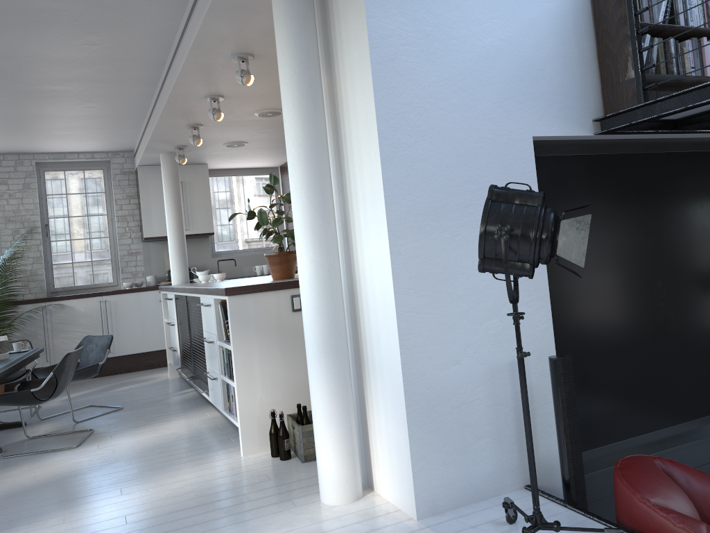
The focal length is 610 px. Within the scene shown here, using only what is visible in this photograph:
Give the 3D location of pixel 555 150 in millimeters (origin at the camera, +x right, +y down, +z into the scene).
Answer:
(1202, -548, 3680)

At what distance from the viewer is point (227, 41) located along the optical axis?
4.53 metres

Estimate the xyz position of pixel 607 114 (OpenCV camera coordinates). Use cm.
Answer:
(146, -73, 355)

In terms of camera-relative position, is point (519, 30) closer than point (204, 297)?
Yes

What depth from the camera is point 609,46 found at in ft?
11.9

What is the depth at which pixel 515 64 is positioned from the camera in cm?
346

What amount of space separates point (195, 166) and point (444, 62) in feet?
22.5

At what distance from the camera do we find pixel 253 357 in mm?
4426

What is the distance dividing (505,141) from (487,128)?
14 centimetres

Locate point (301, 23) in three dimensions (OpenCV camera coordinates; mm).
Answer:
(-293, -1201, 3391)

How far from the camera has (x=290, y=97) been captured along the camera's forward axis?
339 centimetres

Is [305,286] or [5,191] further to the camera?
[5,191]

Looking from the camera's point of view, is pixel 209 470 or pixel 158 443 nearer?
pixel 209 470

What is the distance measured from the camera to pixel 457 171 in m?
3.25

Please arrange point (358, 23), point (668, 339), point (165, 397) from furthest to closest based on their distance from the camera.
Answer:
point (165, 397) > point (668, 339) > point (358, 23)

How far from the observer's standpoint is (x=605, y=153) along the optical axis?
3840 mm

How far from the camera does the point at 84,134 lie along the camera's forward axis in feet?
26.9

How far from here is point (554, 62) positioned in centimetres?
357

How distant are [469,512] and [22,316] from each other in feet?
22.8

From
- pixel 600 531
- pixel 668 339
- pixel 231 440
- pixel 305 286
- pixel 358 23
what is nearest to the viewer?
pixel 600 531

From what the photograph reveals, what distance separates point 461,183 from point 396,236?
1.59 ft

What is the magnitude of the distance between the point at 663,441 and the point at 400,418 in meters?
1.93

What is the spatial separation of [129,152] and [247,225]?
2177 mm
